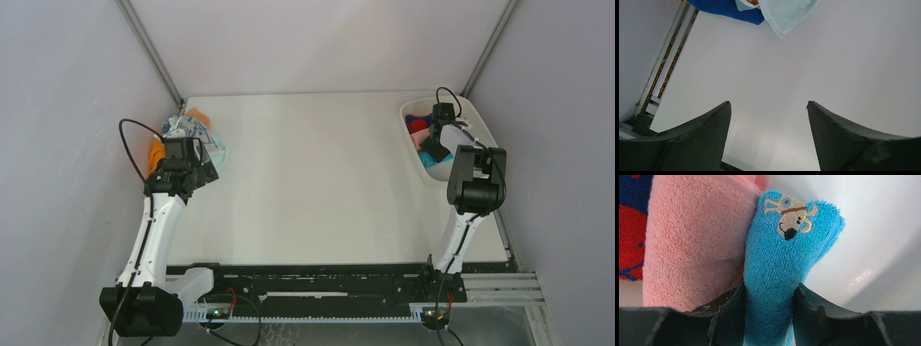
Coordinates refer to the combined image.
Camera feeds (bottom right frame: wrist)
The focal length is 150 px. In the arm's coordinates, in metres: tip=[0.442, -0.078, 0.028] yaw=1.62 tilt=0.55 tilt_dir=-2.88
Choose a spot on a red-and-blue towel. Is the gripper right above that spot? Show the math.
Red-and-blue towel: at (631, 228)
Spot straight below the gripper: (769, 278)
Gap right in the image ≈ -0.095 m
Gap up in the image ≈ 0.051 m
Image right, in the arm's axes = (cos(yaw), sin(yaw)) = (cos(1.62), sin(1.62)) = (-0.049, 0.999)
Image up, in the arm's axes = (-sin(yaw), cos(yaw)) = (-0.999, -0.049)
Move = gap right × image right + gap up × image up = -0.095 × (-0.049, 0.999) + 0.051 × (-0.999, -0.049) = (-0.046, -0.097) m
Target = tip + move = (0.442, -0.078) + (-0.046, -0.097) = (0.396, -0.175) m
Length of the move = √((-0.046)² + (-0.097)²) = 0.107 m
Lined up (within 0.02 m)? 0.107 ≥ 0.02, so no
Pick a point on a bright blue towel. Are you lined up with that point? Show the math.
Bright blue towel: at (790, 256)
Spot straight below the gripper: (769, 278)
Gap right in the image ≈ 0.019 m
Gap up in the image ≈ 0.035 m
Image right, in the arm's axes = (cos(yaw), sin(yaw)) = (cos(1.62), sin(1.62)) = (-0.049, 0.999)
Image up, in the arm's axes = (-sin(yaw), cos(yaw)) = (-0.999, -0.049)
Move = gap right × image right + gap up × image up = 0.019 × (-0.049, 0.999) + 0.035 × (-0.999, -0.049) = (-0.036, 0.017) m
Target = tip + move = (0.442, -0.078) + (-0.036, 0.017) = (0.406, -0.061) m
Length of the move = √((-0.036)² + 0.017²) = 0.040 m
Lined up (within 0.02 m)? 0.040 ≥ 0.02, so no
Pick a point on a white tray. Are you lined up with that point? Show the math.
White tray: at (868, 228)
Spot straight below the gripper: (769, 278)
Gap right in the image ≈ 0.087 m
Gap up in the image ≈ 0.048 m
Image right, in the arm's axes = (cos(yaw), sin(yaw)) = (cos(1.62), sin(1.62)) = (-0.049, 0.999)
Image up, in the arm's axes = (-sin(yaw), cos(yaw)) = (-0.999, -0.049)
Move = gap right × image right + gap up × image up = 0.087 × (-0.049, 0.999) + 0.048 × (-0.999, -0.049) = (-0.052, 0.085) m
Target = tip + move = (0.442, -0.078) + (-0.052, 0.085) = (0.390, 0.007) m
Length of the move = √((-0.052)² + 0.085²) = 0.100 m
Lined up (within 0.02 m)? 0.100 ≥ 0.02, so no
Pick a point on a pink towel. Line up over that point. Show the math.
Pink towel: at (690, 246)
Spot straight below the gripper: (769, 278)
Gap right in the image ≈ -0.043 m
Gap up in the image ≈ 0.042 m
Image right, in the arm's axes = (cos(yaw), sin(yaw)) = (cos(1.62), sin(1.62)) = (-0.049, 0.999)
Image up, in the arm's axes = (-sin(yaw), cos(yaw)) = (-0.999, -0.049)
Move = gap right × image right + gap up × image up = -0.043 × (-0.049, 0.999) + 0.042 × (-0.999, -0.049) = (-0.040, -0.045) m
Target = tip + move = (0.442, -0.078) + (-0.040, -0.045) = (0.402, -0.123) m
Length of the move = √((-0.040)² + (-0.045)²) = 0.060 m
Lined up before moving (within 0.02 m)? 0.060 ≥ 0.02, so no
